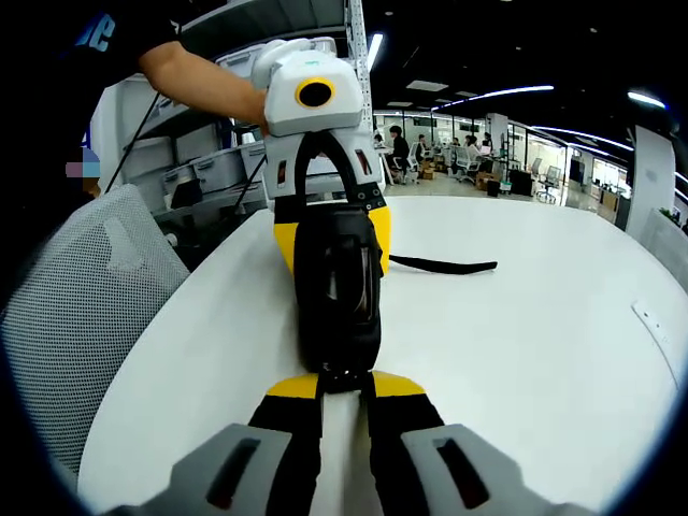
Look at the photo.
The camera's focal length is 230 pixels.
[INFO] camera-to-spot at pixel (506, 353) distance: 12.0 cm
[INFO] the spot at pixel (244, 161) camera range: 106.6 cm
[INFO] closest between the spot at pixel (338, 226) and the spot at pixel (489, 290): the spot at pixel (338, 226)
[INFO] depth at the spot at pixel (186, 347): 14.4 cm
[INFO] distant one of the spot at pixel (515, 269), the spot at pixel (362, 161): the spot at pixel (515, 269)
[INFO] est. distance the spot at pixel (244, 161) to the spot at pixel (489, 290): 127.6 cm
